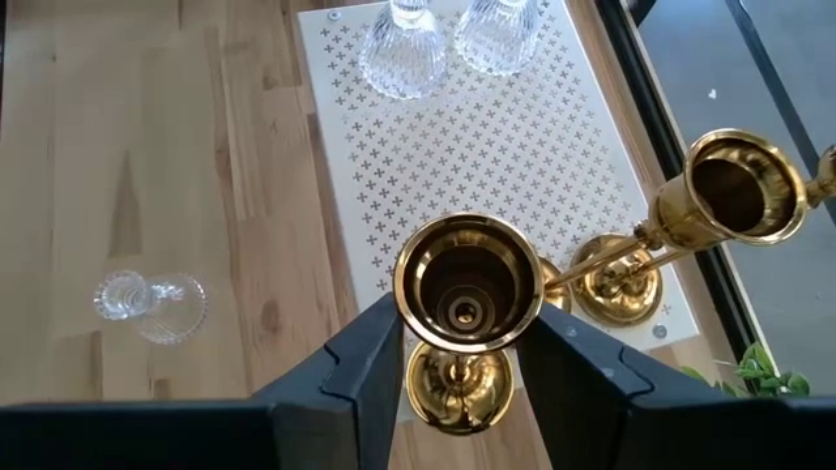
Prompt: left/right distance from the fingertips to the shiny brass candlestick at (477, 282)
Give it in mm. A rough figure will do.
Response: 4 mm right.

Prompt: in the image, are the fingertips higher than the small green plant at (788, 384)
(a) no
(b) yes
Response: (b) yes

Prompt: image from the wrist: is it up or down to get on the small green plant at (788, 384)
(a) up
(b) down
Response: (b) down

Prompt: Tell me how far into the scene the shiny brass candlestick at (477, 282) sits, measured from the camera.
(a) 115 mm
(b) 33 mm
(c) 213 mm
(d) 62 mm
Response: (a) 115 mm

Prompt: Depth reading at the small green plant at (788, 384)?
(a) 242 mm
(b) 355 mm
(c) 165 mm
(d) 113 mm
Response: (b) 355 mm

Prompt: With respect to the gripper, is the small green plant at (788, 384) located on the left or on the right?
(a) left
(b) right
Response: (b) right

